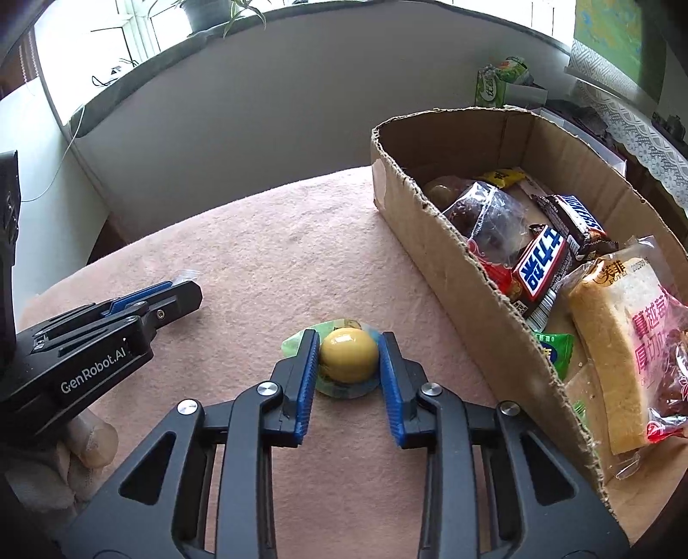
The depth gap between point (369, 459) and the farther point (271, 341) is 4.0 cm.
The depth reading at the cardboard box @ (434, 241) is 10.3 cm.
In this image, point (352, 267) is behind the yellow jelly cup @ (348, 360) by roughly 5.2 cm.
